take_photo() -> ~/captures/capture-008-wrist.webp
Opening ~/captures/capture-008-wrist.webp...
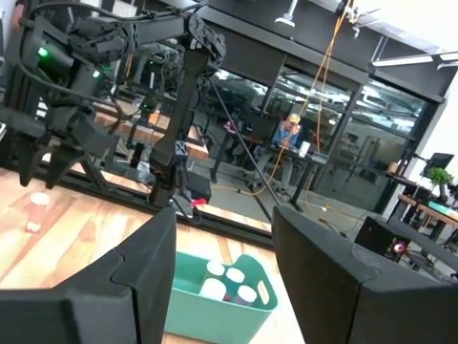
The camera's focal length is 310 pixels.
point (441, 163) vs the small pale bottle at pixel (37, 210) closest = the small pale bottle at pixel (37, 210)
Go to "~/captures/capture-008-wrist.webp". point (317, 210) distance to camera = 444 cm
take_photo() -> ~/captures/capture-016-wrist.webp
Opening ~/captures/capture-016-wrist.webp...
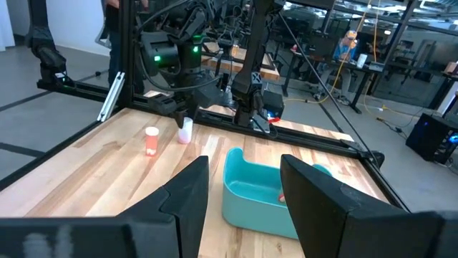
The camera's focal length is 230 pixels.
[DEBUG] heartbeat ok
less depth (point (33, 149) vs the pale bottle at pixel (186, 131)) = the pale bottle at pixel (186, 131)
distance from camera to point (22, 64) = 323 cm
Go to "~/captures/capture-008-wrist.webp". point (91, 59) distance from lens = 43 cm
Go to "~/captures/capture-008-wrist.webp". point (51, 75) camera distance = 41 cm
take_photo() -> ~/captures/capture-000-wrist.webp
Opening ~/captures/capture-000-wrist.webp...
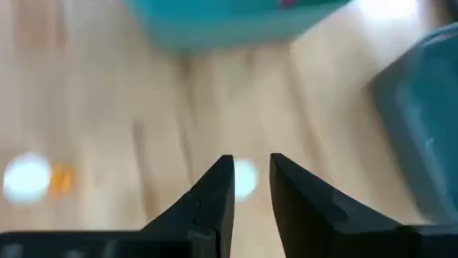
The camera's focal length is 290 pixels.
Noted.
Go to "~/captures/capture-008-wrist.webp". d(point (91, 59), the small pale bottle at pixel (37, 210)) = 25 cm
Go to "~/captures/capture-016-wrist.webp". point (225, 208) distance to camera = 37 cm
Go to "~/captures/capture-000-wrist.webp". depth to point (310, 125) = 29 cm
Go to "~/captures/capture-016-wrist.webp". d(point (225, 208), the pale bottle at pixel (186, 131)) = 25 cm
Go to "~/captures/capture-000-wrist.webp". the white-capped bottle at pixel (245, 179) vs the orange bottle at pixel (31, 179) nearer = the orange bottle
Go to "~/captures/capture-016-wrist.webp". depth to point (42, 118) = 210 cm
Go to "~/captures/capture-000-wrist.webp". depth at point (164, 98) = 27 cm
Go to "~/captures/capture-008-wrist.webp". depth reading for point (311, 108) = 451 cm
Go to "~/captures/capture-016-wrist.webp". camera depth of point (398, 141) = 303 cm
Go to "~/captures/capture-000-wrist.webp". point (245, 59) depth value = 29 cm
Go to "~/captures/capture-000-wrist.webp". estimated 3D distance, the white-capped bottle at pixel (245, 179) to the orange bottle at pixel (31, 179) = 17 cm
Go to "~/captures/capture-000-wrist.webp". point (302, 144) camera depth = 29 cm
